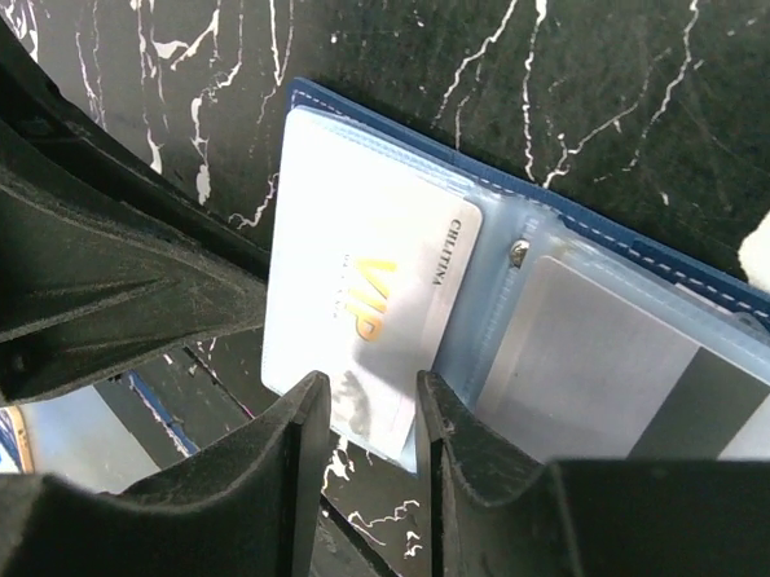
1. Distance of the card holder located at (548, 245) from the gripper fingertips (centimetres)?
6.1 cm
